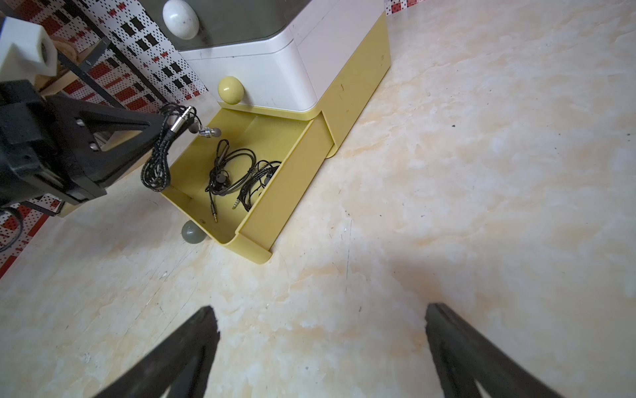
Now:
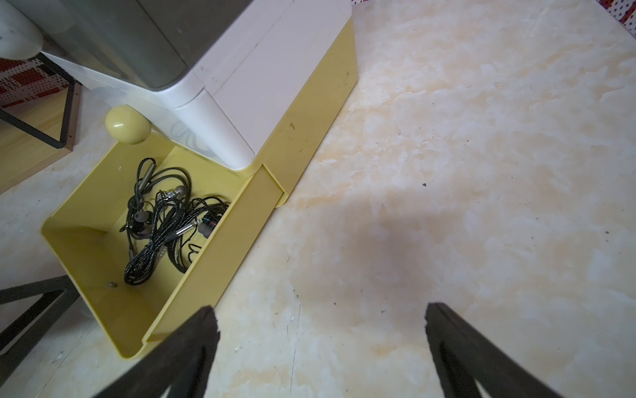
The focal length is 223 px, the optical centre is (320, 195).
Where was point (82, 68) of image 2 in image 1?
[211, 51]
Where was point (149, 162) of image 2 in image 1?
[224, 143]
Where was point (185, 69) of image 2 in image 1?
[284, 25]
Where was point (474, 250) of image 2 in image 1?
[501, 164]
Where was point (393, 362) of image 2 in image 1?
[434, 249]
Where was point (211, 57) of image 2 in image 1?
[298, 20]
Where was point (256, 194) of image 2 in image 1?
[315, 137]
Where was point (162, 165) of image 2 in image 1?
[234, 146]
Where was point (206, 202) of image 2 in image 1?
[270, 164]
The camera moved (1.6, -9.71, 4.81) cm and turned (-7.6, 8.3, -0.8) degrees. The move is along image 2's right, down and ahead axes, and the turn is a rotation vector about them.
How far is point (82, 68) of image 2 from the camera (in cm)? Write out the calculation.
In image 1: (211, 51)
Lens distortion: small, but non-square pixels can throw off triangulation
Estimated depth ~ 15.7 cm
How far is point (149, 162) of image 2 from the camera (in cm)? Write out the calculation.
In image 1: (224, 143)
Lens distortion: small
Corrected for the turn = (224, 143) rotated by (7.6, -8.3, 0.8) degrees = (178, 103)
Parallax in y = 103 - 162 = -59 px
Pixels from centre = 103 - 195 = -92 px
Depth = (focal length * move down - pixels from centre * move ahead) / parallax = (223 * (-9.71) - (-92) * 4.81) / (-59) = (-2165.33 - (-442.52)) / (-59) = -1722.81 / (-59) = 29.2 cm
